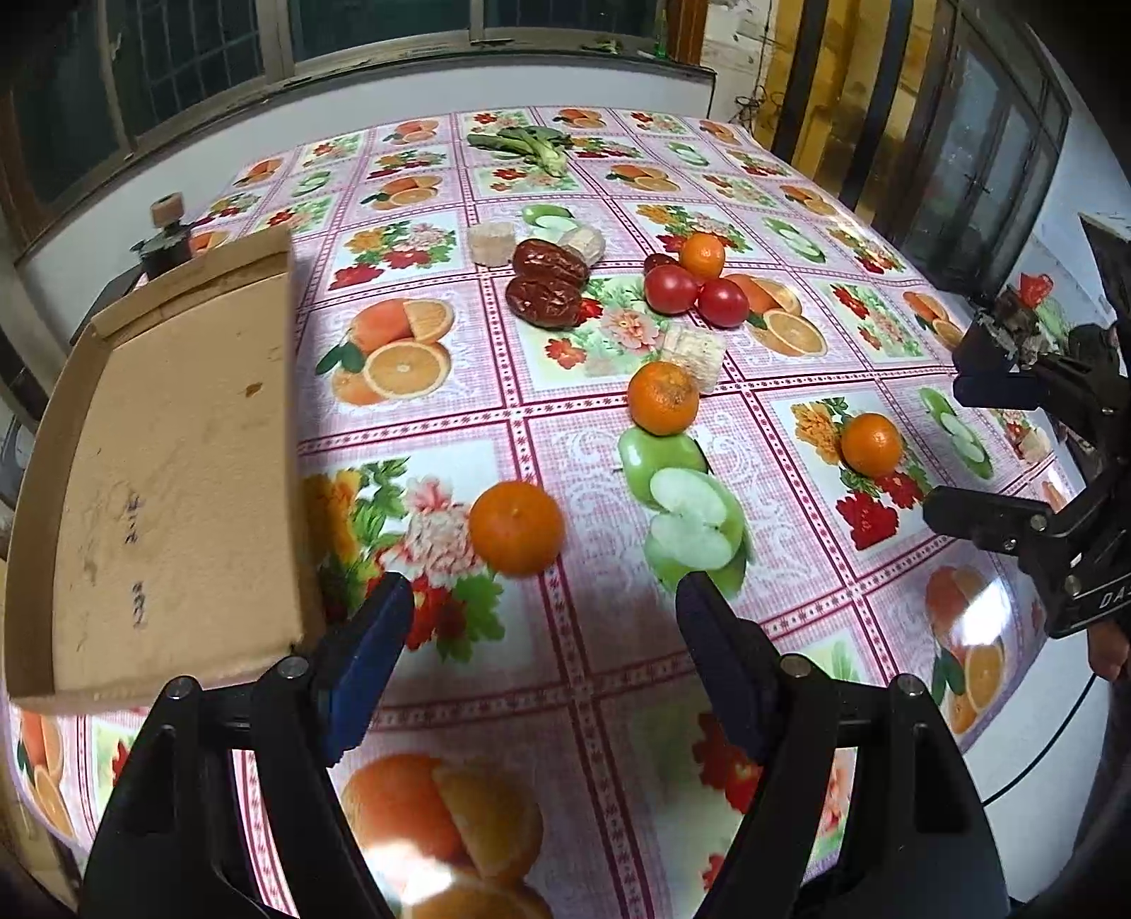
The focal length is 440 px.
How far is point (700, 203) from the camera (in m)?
0.353
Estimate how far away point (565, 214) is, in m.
0.316
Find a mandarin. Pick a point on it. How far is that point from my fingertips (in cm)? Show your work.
Where the fingertips would meet: at (543, 577), depth ≈ 13.1 cm
Mandarin: at (517, 527), depth ≈ 14.3 cm
Forward = object depth - fingertip depth = 14.3 - 13.1 = 1.2 cm
Right of the fingertips ≈ -0.8 cm
Down from the fingertips ≈ -1.4 cm
Total distance = sqrt(forward^2 + right^2 + down^2) = sqrt(1.2^2 + (-0.8)^2 + (-1.4)^2) = 2.0 cm
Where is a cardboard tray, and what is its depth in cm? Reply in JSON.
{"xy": [177, 452], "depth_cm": 17.1}
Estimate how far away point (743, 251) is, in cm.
30.4
